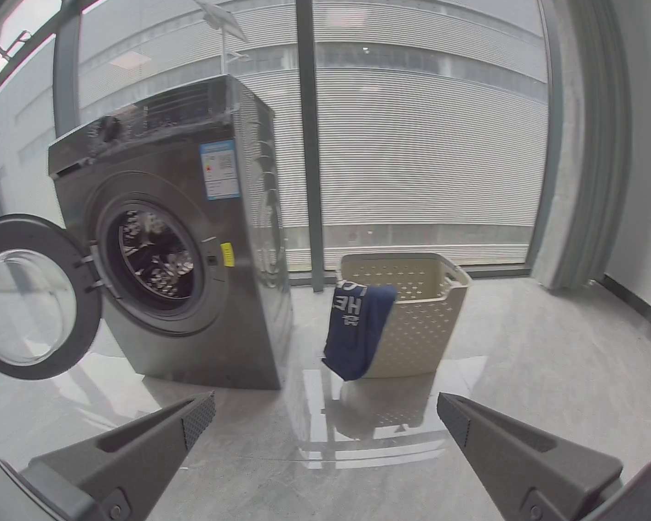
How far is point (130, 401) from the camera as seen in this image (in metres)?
0.595

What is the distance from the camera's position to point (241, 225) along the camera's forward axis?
0.465 meters

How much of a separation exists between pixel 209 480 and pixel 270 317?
0.465 meters

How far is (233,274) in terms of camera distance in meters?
0.511

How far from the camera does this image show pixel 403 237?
131.6 cm

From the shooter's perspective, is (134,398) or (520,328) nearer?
(134,398)

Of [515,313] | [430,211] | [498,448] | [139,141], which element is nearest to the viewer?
[498,448]

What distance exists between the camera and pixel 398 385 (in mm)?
699

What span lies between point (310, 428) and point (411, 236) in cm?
108.9

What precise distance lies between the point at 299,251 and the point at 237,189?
2.879 feet

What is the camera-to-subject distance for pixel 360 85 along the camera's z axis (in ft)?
3.280

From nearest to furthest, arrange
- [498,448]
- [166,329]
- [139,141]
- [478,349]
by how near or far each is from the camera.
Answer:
[498,448], [139,141], [166,329], [478,349]

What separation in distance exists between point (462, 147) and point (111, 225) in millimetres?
1513

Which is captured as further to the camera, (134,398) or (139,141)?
(134,398)

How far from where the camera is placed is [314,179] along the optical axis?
3.412 ft

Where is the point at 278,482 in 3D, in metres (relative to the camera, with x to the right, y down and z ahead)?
(-0.112, 0.535, 0.433)

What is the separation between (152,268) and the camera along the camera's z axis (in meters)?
0.752

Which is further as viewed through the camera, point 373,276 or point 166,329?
point 373,276

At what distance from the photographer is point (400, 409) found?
0.617 meters

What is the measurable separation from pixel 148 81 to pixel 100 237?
1038 millimetres

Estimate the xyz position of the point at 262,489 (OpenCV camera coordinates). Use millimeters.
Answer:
(-147, 544, 413)

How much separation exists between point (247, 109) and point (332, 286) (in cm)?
99.6

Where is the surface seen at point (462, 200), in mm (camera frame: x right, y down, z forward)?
(773, -344, 1239)
